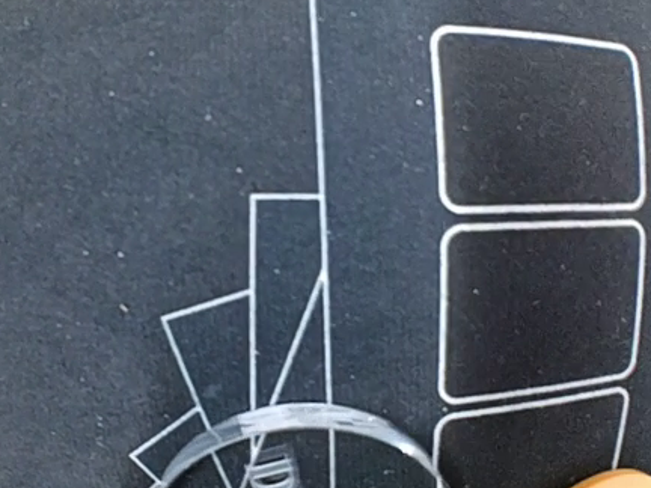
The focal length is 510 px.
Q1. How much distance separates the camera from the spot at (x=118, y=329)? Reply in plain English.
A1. The estimated depth of the spot at (x=118, y=329) from the camera is 83 mm.

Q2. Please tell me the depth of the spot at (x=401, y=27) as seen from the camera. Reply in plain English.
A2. From where the picture was taken, the spot at (x=401, y=27) is about 83 mm away.

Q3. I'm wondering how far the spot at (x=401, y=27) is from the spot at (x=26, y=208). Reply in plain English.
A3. The real-world distance between the spot at (x=26, y=208) and the spot at (x=401, y=27) is approximately 73 mm.

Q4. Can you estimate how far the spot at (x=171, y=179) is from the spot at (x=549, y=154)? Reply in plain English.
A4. The Euclidean distance from the spot at (x=549, y=154) to the spot at (x=171, y=179) measures 67 mm.

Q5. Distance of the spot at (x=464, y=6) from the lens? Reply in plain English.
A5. Seen from the camera, the spot at (x=464, y=6) lies at a depth of 83 mm.

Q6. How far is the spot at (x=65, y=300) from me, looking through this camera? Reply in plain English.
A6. Along the camera's viewing axis, the spot at (x=65, y=300) is 82 mm out.

